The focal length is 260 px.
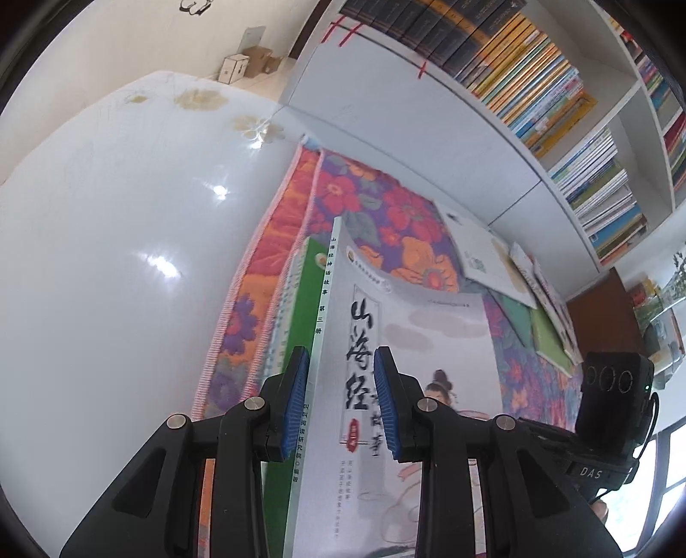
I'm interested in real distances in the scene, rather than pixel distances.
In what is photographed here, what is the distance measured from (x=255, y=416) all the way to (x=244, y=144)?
0.971 ft

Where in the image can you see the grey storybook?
(420, 344)

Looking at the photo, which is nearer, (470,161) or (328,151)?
(328,151)

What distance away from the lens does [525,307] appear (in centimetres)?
37.9

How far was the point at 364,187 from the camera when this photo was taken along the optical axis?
30.9cm

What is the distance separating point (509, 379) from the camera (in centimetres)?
27.1

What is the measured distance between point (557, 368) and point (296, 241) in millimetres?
533

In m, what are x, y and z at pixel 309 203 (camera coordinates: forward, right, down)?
(0.240, -0.029, -0.078)

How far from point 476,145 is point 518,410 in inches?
16.89

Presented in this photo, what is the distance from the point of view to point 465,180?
17.37 inches

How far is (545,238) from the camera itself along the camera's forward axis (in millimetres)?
502

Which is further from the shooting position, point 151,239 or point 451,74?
point 451,74

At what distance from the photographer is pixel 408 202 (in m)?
0.345

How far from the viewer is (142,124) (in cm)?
20.6

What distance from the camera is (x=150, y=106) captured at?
0.741 feet

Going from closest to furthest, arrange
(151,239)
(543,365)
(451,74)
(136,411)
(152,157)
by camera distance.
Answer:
(136,411) < (151,239) < (152,157) < (451,74) < (543,365)

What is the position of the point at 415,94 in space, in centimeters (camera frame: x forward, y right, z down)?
(32.4, 11.9, -30.4)

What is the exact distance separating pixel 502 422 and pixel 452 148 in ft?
1.519
